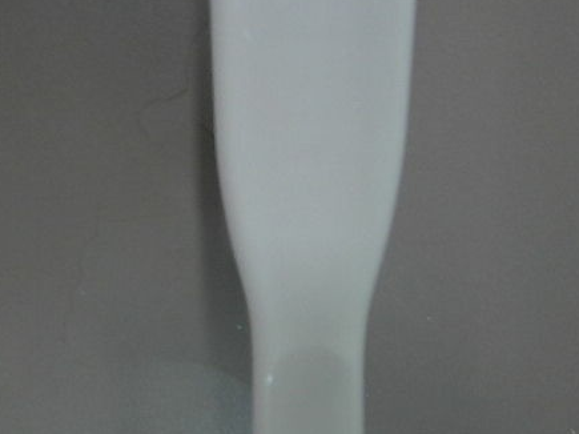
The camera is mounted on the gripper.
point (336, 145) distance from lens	15.5 cm
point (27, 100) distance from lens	24.0 cm
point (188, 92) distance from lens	24.4 cm
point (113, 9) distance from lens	23.2 cm
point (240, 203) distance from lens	16.1 cm
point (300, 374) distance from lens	16.3 cm
